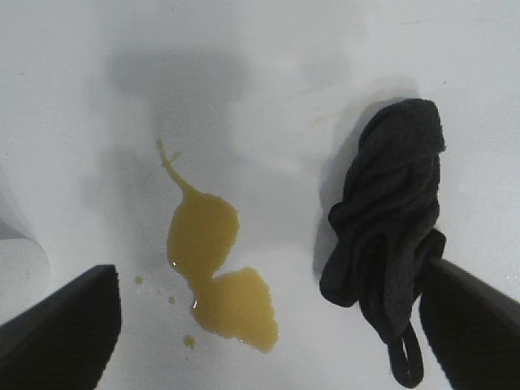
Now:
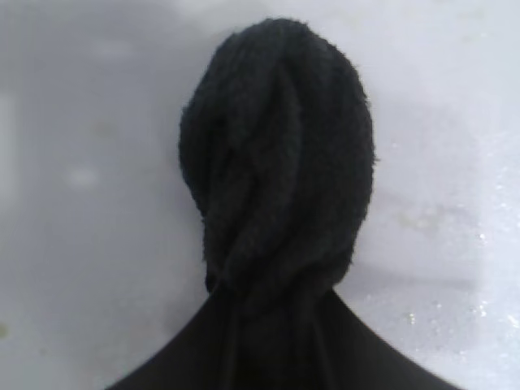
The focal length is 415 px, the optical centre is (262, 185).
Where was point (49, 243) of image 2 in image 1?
[160, 243]
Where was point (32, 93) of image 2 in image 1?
[155, 175]
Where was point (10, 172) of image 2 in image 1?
[144, 210]
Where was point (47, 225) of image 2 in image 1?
[159, 235]
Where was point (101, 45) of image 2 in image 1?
[185, 154]
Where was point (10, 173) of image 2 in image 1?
[144, 210]
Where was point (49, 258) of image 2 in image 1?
[159, 251]
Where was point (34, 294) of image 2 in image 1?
[152, 268]
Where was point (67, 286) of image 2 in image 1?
[167, 264]
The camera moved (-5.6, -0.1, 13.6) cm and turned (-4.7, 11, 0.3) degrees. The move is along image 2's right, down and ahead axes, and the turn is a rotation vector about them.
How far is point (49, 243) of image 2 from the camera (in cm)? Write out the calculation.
Same point in image 1: (160, 243)
Lens distortion: small
With the camera's turn undone = (160, 243) rotated by (4.7, -11, -0.3) degrees = (72, 212)
Shift in y = 212 - 243 = -31 px
Pixels from centre = 212 - 185 = 27 px
Depth = (focal length × move down - pixels from centre × move ahead) / shift = (415 × (-0.1) - 27 × 13.6) / (-31) = (-41.5 - 367.2) / (-31) = -408.7 / (-31) = 13.2 cm
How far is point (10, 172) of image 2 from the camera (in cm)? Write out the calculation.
Same point in image 1: (144, 210)
Lens distortion: small
With the camera's turn undone = (144, 210) rotated by (4.7, -11, -0.3) degrees = (52, 177)
Shift in x = 52 - 10 = 42 px
Pixels from centre = 52 - 262 = -210 px
Depth = (focal length × move right - pixels from centre × move ahead) / shift = (415 × (-5.6) - (-210) × 13.6) / 42 = (-2324 - (-2856)) / 42 = 532 / 42 = 12.7 cm
